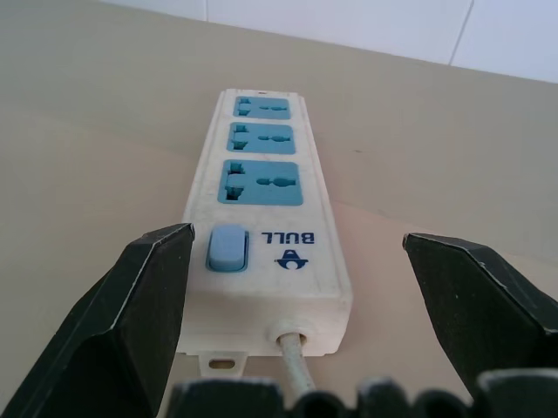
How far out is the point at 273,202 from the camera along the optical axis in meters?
0.140

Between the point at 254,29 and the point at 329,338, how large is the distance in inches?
18.42

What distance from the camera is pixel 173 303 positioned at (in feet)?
0.276

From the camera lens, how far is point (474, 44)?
1.314 feet

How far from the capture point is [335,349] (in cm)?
11.8

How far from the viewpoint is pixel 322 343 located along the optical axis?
11.7cm

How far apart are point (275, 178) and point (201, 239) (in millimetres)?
51

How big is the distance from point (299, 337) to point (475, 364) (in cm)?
5.5

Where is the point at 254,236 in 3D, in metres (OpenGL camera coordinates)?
(-0.007, -0.010, -0.123)

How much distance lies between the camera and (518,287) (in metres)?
0.065

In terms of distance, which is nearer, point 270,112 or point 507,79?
point 270,112

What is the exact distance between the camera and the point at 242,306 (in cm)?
10.4

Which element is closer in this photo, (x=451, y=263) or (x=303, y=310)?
(x=451, y=263)

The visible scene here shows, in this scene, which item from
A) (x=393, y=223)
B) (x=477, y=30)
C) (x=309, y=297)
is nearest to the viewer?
(x=309, y=297)

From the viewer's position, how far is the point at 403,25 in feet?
1.367

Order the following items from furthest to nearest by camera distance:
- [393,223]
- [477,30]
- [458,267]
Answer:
[477,30]
[393,223]
[458,267]

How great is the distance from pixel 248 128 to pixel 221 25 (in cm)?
40.1

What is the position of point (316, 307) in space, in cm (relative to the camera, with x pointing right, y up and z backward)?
(1.3, -3.1, -10.8)

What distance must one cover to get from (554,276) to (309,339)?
5.90 inches

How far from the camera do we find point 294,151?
171 millimetres

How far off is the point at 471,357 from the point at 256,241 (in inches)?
2.80

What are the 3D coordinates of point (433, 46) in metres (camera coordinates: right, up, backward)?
(0.195, 0.199, -0.417)

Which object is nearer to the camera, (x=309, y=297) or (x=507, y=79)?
(x=309, y=297)
